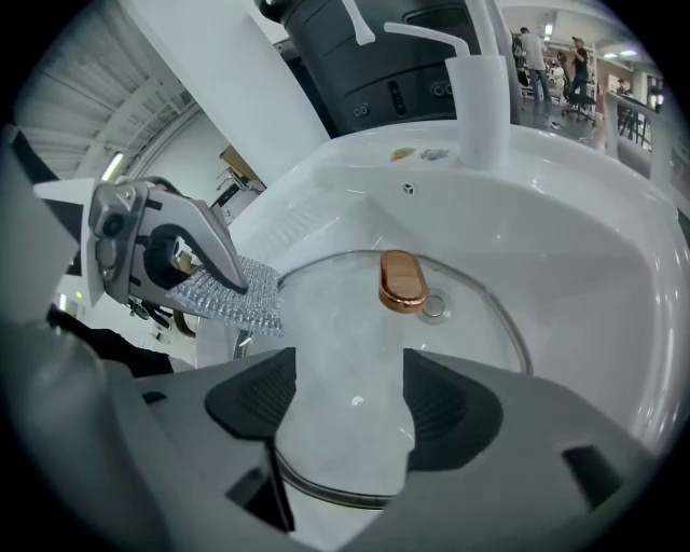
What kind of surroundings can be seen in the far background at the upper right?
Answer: It is a bright, open indoor workspace with people standing around.
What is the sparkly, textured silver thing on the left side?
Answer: A piece of glittery, beaded-looking material
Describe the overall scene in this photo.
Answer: A gripper with dark ridged pads reaches over a glossy white basin, where a shiny copper-coloured oblong object sits near the drain. Another gripper on the left is by a sparkly silver piece of material. Behind the basin are a large dark object and a white cylinder, with people in a room further back.
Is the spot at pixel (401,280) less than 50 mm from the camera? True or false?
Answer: false
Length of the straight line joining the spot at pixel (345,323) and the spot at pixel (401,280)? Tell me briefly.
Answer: Around 170 mm, point to point.
